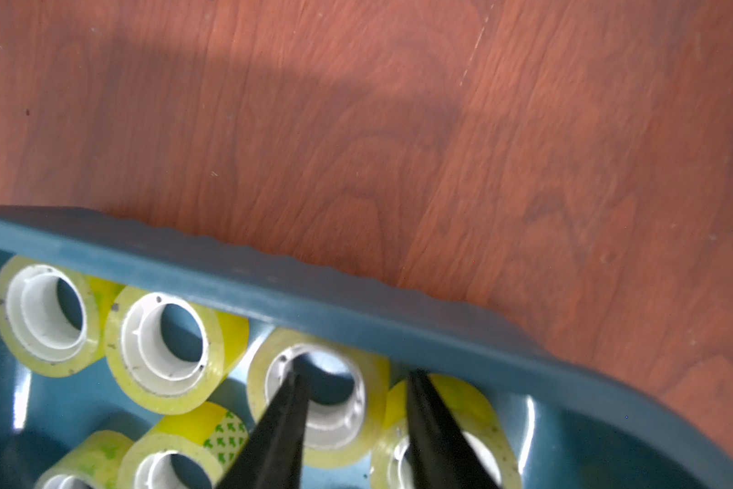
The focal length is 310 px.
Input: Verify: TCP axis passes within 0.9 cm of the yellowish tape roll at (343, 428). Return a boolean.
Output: false
